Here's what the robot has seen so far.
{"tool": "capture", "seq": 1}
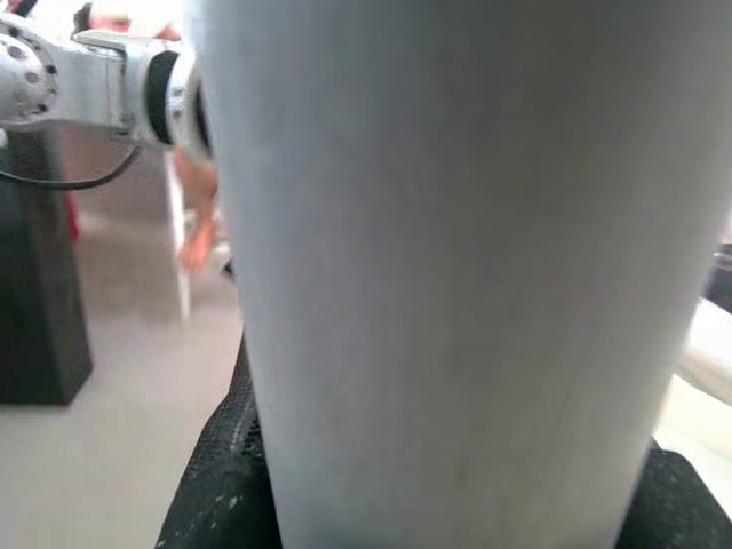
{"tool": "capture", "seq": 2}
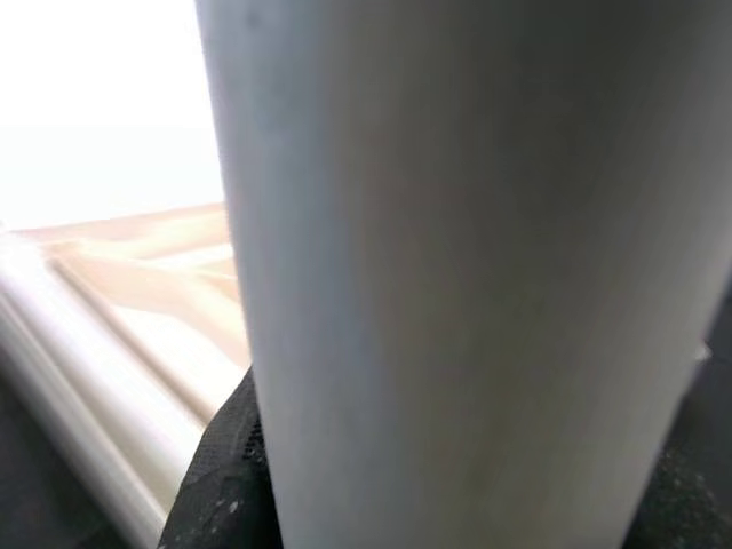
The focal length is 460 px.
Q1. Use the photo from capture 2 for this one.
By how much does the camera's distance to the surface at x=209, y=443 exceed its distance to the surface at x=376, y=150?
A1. 0.8 inches

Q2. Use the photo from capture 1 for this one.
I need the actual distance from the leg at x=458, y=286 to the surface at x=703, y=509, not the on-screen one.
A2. 2.0 inches

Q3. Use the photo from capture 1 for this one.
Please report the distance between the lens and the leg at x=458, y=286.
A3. 1.8 inches

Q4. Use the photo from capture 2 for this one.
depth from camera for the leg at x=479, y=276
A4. 1.9 inches

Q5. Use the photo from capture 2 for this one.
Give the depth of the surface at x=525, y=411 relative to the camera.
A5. 2.1 inches

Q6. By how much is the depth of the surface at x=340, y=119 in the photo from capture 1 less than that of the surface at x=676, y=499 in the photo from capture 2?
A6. 0.8 inches

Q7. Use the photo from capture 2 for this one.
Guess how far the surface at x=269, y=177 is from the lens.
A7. 2.0 inches

